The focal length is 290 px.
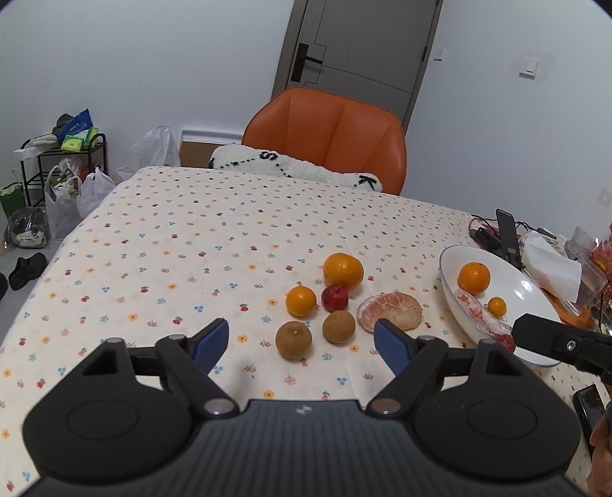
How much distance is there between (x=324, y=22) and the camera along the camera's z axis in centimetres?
118.2

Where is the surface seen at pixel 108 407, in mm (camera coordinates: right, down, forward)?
(-46, 36, 48)

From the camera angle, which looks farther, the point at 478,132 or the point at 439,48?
the point at 439,48

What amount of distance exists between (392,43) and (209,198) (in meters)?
1.644

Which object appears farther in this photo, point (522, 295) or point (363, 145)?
point (363, 145)

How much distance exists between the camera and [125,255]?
24.2cm

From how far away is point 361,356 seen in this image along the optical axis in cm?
21.4

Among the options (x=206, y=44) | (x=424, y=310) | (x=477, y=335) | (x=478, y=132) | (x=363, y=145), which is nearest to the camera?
(x=477, y=335)

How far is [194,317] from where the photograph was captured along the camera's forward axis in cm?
20.8

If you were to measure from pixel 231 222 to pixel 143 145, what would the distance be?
49.35 inches

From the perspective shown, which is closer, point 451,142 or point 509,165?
point 509,165

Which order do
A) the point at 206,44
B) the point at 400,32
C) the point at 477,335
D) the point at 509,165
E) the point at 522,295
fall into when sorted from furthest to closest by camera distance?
the point at 400,32
the point at 206,44
the point at 509,165
the point at 522,295
the point at 477,335

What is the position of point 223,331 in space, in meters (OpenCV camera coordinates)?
(-0.041, 0.039, 0.138)

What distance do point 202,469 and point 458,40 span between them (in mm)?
1836

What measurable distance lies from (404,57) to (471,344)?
5.802 feet

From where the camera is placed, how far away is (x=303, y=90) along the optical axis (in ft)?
2.539

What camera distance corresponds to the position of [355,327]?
0.237m

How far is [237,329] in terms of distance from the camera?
8.24 inches

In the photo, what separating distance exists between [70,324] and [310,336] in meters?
0.190

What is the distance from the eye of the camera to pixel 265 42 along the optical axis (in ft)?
4.015

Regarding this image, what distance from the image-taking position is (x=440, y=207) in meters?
0.569

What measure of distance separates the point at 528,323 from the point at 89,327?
0.951ft

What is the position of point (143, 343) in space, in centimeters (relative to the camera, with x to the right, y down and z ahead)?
(-11.5, 6.3, 17.5)
